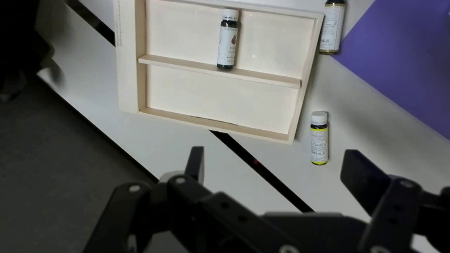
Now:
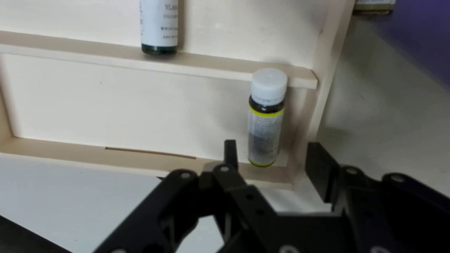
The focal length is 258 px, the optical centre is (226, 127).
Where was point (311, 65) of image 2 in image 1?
[300, 77]
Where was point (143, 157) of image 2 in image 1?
[209, 121]
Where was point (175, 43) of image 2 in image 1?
[232, 64]
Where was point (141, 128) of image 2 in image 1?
[210, 106]
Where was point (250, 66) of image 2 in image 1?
[268, 76]
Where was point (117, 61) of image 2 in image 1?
[205, 71]
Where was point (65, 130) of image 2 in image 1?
[172, 105]
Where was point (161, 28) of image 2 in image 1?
[227, 57]
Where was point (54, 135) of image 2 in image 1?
[166, 107]
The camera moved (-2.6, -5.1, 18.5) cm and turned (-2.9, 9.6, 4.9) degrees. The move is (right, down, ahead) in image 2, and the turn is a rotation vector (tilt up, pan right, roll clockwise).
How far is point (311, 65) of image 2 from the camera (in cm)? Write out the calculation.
Same point in image 1: (300, 77)
Lens distortion: small
With the camera's turn undone = (300, 77) rotated by (2.9, -9.6, -4.9) degrees = (251, 61)
Shift in x = 251 − 311 = -60 px
Pixels from centre = 251 − 226 = 25 px
Depth = (focal length × move right − pixels from centre × move ahead) ÷ shift = (258 × (-2.6) − 25 × 18.5) ÷ (-60) = (-670.8 − 462.5) ÷ (-60) = -1133.3 ÷ (-60) = 18.9 cm
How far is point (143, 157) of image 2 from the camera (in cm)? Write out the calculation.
Same point in image 1: (209, 121)
Lens distortion: small
With the camera's turn undone = (209, 121) rotated by (2.9, -9.6, -4.9) degrees = (164, 111)
Shift in y = 111 − 157 = -46 px
Pixels from centre = 111 − 127 = -16 px
Depth = (focal length × move down − pixels from centre × move ahead) ÷ shift = (258 × (-5.1) − (-16) × 18.5) ÷ (-46) = (-1315.8 − (-296)) ÷ (-46) = -1019.8 ÷ (-46) = 22.2 cm
